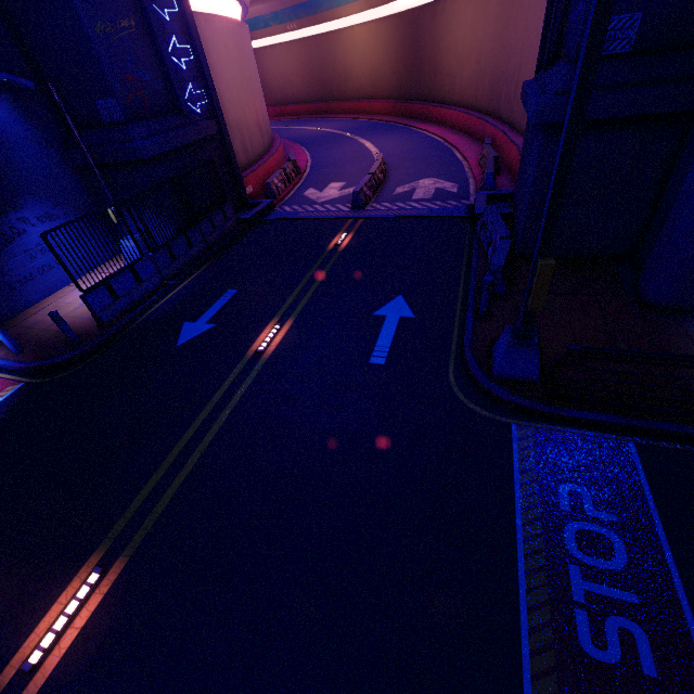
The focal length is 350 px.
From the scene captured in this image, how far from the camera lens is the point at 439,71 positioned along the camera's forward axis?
91.4ft

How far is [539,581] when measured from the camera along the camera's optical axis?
14.6 ft

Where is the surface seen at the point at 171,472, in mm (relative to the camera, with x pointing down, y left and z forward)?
(2329, 3257, 6453)

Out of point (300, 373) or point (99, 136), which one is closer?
point (300, 373)

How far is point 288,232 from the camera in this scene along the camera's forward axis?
14938 mm

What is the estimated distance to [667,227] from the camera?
24.1 feet

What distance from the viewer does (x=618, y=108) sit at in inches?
295

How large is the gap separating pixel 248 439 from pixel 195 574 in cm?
231

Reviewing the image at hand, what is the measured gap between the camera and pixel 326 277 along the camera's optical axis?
1145cm

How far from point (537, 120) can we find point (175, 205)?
40.4 ft

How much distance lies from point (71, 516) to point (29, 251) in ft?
34.9

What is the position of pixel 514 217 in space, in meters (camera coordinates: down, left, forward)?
(-4.44, -5.74, 11.88)

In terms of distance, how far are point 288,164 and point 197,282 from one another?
12.1 meters

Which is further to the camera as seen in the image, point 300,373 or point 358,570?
point 300,373

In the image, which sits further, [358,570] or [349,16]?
[349,16]

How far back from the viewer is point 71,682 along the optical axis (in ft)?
14.1

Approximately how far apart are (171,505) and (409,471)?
4097 millimetres

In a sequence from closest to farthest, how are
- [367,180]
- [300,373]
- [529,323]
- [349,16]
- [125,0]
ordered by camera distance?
1. [529,323]
2. [300,373]
3. [125,0]
4. [367,180]
5. [349,16]

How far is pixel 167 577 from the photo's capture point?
5.08 metres

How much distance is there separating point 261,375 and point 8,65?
13241mm

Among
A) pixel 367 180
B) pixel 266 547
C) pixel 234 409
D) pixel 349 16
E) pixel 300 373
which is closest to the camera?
pixel 266 547

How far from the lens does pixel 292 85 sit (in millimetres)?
45688

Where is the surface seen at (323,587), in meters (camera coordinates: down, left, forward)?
(3.27, 0.32, 4.73)
